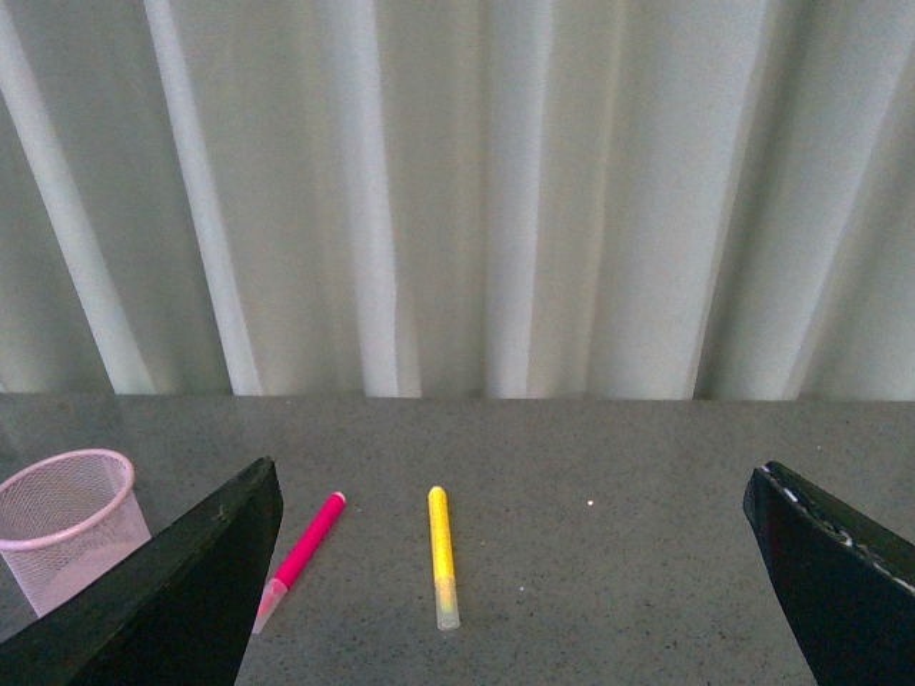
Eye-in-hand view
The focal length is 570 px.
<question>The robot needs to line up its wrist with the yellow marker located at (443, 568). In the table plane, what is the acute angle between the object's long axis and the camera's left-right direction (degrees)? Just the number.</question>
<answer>84</answer>
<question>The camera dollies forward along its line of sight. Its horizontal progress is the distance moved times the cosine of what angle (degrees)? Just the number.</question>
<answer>28</answer>
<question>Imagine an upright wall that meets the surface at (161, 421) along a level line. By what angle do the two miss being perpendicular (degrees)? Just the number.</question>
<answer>0</answer>
